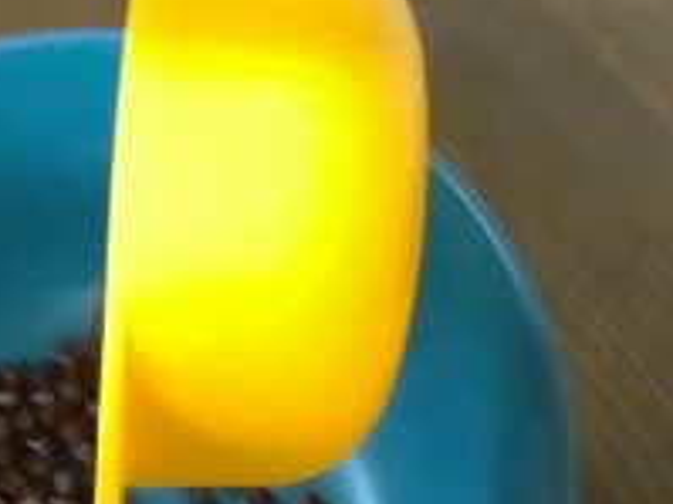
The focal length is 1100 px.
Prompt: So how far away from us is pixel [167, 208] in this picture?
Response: Roughly 104 millimeters

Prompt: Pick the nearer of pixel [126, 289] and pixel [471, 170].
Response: Pixel [126, 289]

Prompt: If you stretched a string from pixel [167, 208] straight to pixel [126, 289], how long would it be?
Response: Roughly 9 millimeters

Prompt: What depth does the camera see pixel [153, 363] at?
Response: Roughly 103 millimeters

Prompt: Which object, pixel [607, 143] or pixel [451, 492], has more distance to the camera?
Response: Pixel [607, 143]

